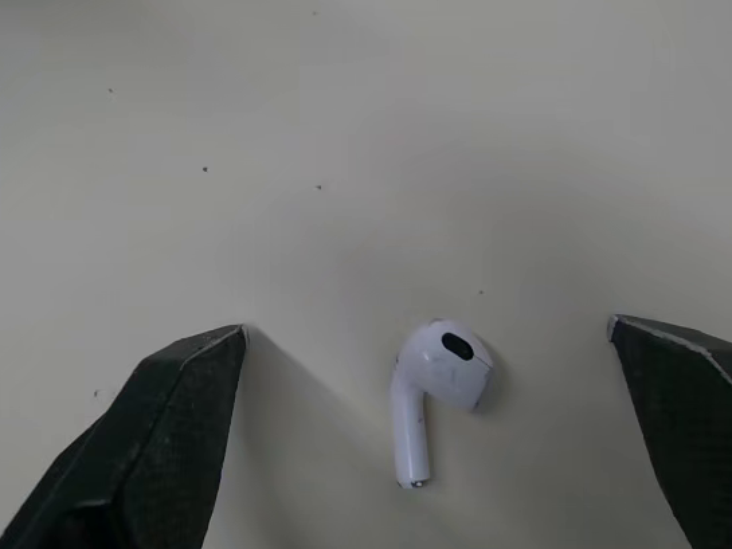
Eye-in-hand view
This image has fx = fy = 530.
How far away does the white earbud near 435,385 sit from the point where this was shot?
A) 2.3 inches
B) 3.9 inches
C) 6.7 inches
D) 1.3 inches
B) 3.9 inches
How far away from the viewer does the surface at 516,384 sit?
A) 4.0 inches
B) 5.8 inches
A) 4.0 inches
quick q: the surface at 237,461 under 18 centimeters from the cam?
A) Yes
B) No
A) Yes
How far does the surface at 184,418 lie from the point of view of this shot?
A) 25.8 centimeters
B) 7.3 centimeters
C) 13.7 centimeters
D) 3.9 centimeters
B) 7.3 centimeters
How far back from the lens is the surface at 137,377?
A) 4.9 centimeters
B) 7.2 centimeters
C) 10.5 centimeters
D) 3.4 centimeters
B) 7.2 centimeters
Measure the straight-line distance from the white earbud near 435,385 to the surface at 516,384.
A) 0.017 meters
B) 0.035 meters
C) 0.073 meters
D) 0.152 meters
A) 0.017 meters
